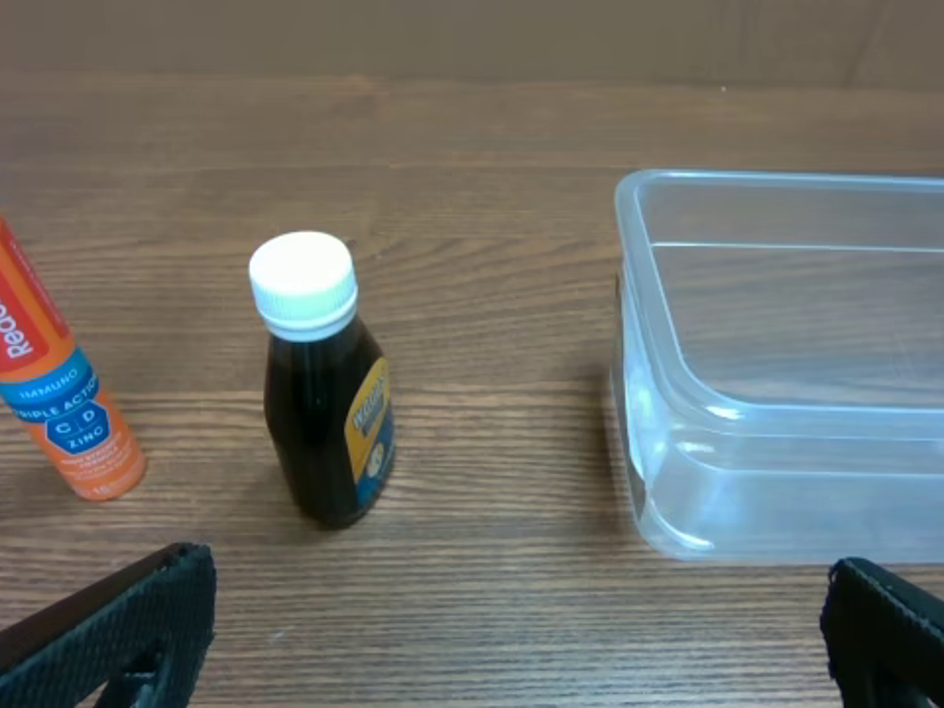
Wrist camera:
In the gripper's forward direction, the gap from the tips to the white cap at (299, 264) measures 10.7 cm.
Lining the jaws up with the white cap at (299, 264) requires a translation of 6.2 cm left and 1.5 cm up.
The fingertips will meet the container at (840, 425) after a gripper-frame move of 8.9 cm right, 2.1 cm down and 7.6 cm forward.
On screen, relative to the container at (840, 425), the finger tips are lower.
